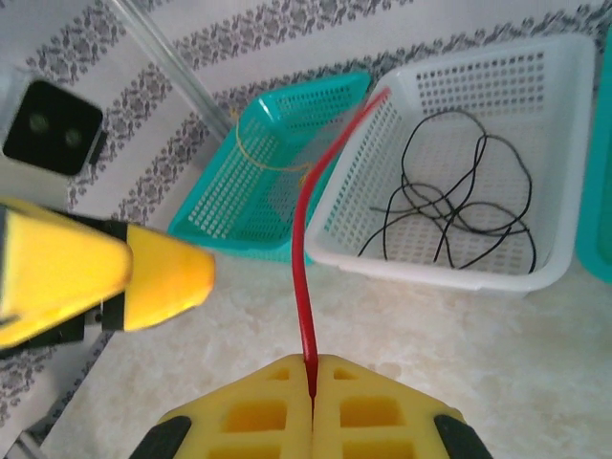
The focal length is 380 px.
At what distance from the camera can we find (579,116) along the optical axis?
0.368 metres

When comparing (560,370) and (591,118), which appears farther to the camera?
(591,118)

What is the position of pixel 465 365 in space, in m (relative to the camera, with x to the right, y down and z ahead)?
(0.163, 0.135, 0.383)

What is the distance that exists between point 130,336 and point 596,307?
0.674 metres

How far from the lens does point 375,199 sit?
1.744 feet

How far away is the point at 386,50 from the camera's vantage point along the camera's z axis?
2.008 feet

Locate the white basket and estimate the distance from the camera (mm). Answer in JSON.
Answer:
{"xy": [430, 268], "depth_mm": 346}

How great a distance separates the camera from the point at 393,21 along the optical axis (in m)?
0.570

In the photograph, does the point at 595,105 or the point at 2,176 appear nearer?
the point at 2,176

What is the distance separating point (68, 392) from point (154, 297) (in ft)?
2.250

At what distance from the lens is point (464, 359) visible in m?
0.387

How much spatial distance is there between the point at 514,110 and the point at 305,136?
368 mm

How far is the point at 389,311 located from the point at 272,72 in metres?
0.536

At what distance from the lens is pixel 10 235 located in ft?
0.388

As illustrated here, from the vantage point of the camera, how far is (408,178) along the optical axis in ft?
1.830

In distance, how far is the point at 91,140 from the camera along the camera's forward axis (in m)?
0.199

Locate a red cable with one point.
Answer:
[301, 287]

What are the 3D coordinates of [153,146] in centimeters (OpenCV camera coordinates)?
(-33.1, -18.8, 81.0)

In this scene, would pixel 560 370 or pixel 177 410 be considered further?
pixel 560 370
